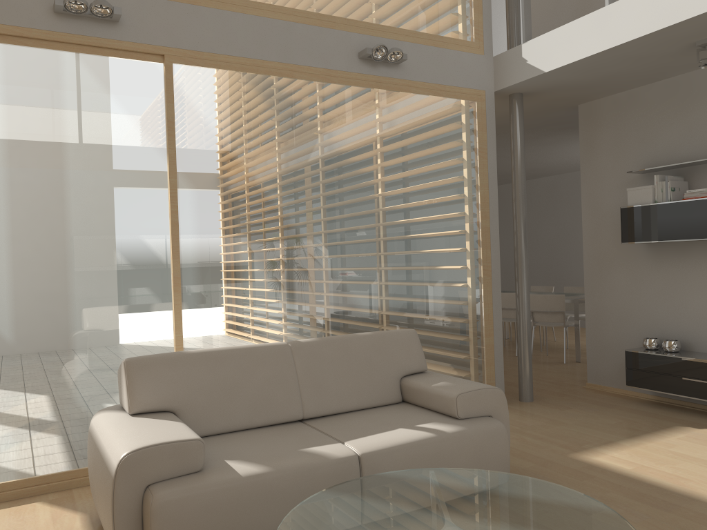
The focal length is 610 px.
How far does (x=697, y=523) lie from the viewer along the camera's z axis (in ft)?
9.41

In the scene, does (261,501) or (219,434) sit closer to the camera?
(261,501)

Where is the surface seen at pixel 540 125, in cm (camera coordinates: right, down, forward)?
(206, -153, 673)

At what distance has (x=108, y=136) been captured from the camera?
3766 millimetres

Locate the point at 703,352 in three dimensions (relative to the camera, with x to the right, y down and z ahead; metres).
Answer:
(2.78, 0.69, 4.87)

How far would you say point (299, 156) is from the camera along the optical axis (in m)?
4.37

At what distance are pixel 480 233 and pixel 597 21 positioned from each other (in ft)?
5.93

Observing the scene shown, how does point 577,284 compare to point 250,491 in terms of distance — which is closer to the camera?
point 250,491

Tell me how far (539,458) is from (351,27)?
3304 millimetres

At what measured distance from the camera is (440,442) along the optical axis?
300 centimetres

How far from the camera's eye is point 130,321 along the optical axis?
3.81m

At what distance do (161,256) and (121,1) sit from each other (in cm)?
159

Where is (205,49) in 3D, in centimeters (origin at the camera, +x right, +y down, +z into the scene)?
(-98, -142, 404)

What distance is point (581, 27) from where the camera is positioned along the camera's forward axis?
175 inches

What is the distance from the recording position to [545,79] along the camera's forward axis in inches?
194

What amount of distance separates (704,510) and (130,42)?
4.13 metres

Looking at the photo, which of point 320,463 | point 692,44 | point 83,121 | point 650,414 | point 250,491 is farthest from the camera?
point 650,414

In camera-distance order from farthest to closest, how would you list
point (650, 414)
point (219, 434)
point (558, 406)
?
point (558, 406) > point (650, 414) > point (219, 434)

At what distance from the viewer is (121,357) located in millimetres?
3787

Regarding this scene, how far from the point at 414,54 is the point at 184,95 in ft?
6.24

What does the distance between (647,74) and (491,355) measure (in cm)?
261

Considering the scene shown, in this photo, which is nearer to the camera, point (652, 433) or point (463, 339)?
point (652, 433)

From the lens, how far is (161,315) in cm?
391
